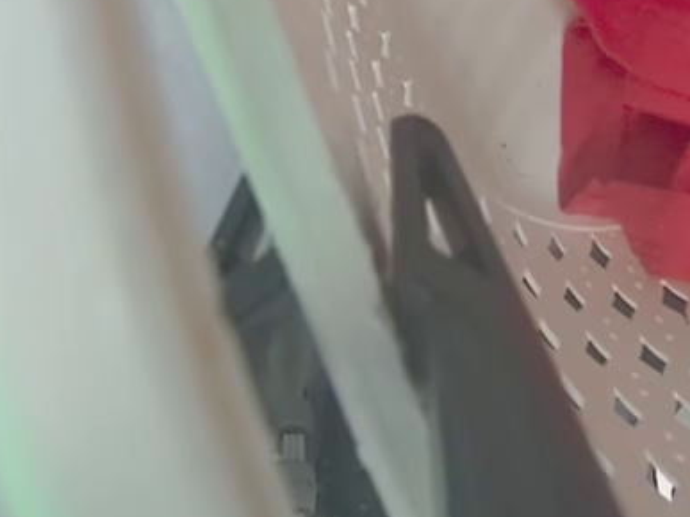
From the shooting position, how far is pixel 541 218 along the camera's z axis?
0.783 ft

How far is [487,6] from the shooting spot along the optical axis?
0.22 m

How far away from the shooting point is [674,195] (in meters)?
0.22

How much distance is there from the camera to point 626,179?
22.4cm

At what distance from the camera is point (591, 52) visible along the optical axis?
8.64 inches
